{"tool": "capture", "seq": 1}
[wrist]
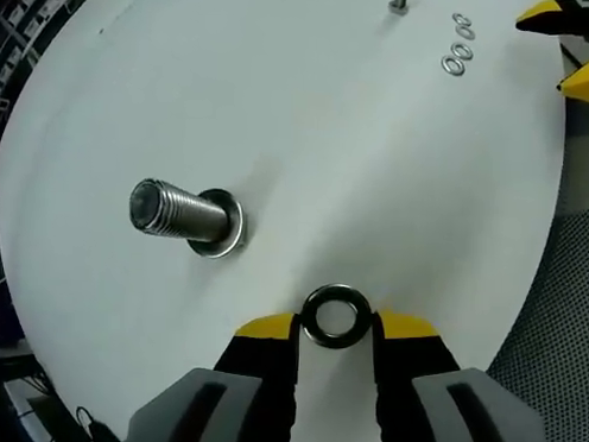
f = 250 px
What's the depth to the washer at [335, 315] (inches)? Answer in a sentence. The camera's distance to the washer at [335, 315] comes out to 5.0 in.
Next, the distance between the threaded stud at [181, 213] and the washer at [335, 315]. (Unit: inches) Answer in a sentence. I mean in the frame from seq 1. The threaded stud at [181, 213] and the washer at [335, 315] are 3.6 in apart.
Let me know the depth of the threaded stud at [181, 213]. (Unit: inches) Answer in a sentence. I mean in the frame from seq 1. The threaded stud at [181, 213] appears at a camera distance of 3.4 in.
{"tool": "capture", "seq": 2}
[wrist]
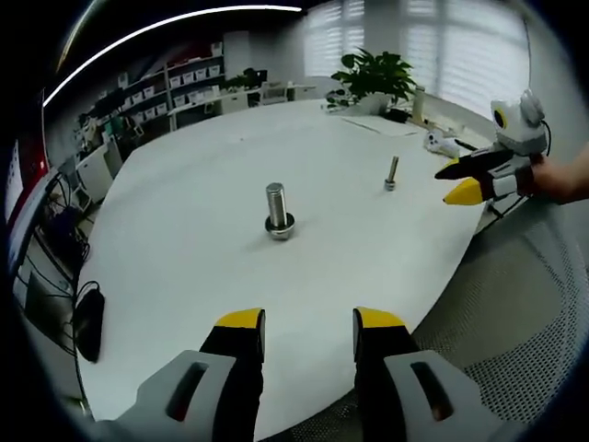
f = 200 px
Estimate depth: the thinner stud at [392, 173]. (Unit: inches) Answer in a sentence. The thinner stud at [392, 173] is at a depth of 12.2 in.
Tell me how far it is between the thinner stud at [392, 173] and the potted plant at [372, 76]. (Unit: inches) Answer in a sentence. The potted plant at [372, 76] lies at a distance from the thinner stud at [392, 173] of about 29.1 in.
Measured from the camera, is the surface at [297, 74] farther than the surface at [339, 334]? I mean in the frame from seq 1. Yep
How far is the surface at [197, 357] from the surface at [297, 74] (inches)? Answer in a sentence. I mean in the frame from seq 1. The vector from the surface at [197, 357] to the surface at [297, 74] has a length of 7.7 in.
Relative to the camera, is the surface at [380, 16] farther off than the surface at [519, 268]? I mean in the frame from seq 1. Yep
